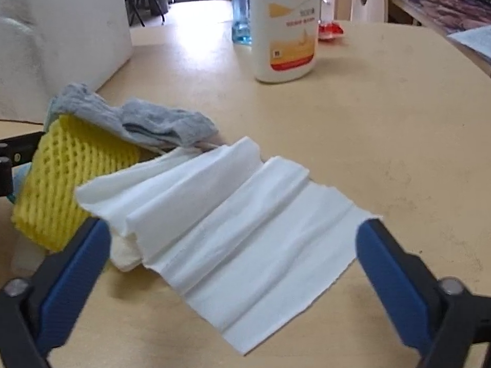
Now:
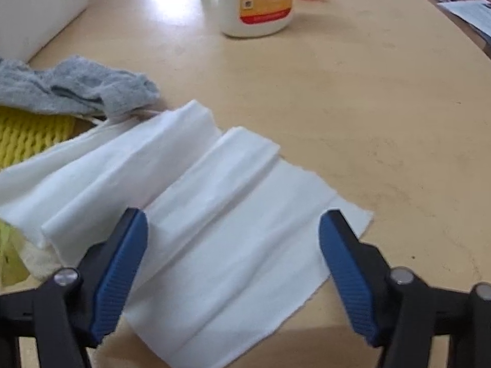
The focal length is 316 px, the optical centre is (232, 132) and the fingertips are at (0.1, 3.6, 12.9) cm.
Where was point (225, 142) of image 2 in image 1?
[267, 168]
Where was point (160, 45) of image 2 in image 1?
[204, 91]
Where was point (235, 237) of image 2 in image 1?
[276, 238]
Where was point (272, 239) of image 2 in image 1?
[304, 238]
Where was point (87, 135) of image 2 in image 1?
[160, 160]
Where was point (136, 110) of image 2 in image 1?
[200, 142]
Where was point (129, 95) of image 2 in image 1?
[197, 128]
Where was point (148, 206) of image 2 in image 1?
[208, 215]
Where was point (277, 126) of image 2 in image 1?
[306, 154]
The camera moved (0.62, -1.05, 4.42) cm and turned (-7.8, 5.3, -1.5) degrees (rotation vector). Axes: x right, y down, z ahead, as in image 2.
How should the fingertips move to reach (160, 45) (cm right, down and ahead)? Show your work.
In image 1: (204, 91)
Lens distortion: too large to triangulate
Estimated depth ≈ 26.2 cm
Right of the camera ≈ -6.3 cm
Down from the camera ≈ -7.5 cm
Offset = (right, down, depth) - fingertips = (-6.3, -7.5, 26.2) - (0.1, 3.6, 12.9) = (-6.4, -11.1, 13.3) cm
Between the fingers? no
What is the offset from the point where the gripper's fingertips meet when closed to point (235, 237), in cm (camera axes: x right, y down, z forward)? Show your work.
In image 1: (276, 238)
Lens distortion: small
Without the rotation = (276, 238) rotated by (7.8, -5.3, 1.5) degrees = (243, 192)
Shift in y = 192 - 237 = -45 px
Pixels from centre = 192 - 132 = 60 px
Depth = (focal length × move down - pixels from centre × move ahead) / shift = (316 × (-1.05) - 60 × 4.42) / (-45) = (-331.8 - 265.2) / (-45) = -597 / (-45) = 13.3 cm
Right of the camera ≈ 0.1 cm
Down from the camera ≈ 4.6 cm
Offset = (right, down, depth) - fingertips = (0.1, 4.6, 13.3) - (0.1, 3.6, 12.9) = (0.0, 1.0, 0.4) cm
Between the fingers? maybe
